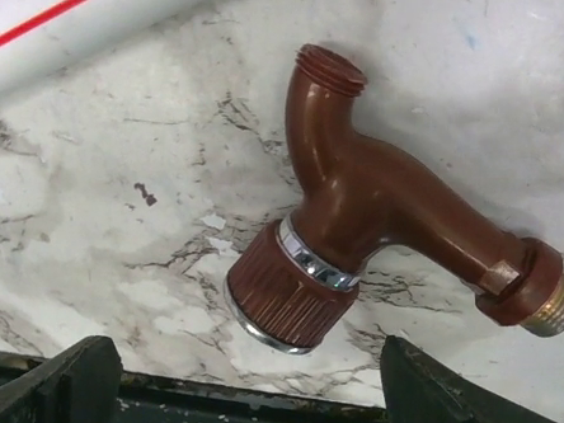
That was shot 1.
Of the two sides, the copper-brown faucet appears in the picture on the right.
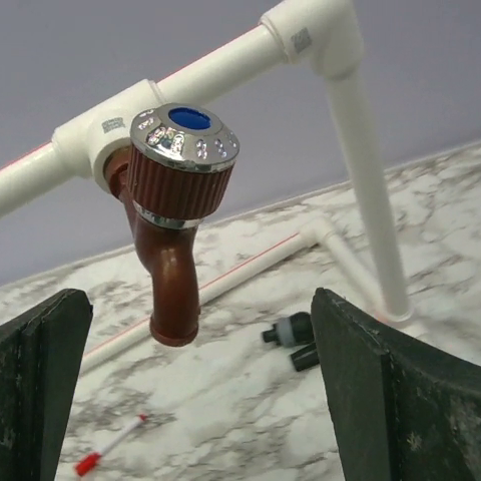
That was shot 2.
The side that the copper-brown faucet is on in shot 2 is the left.
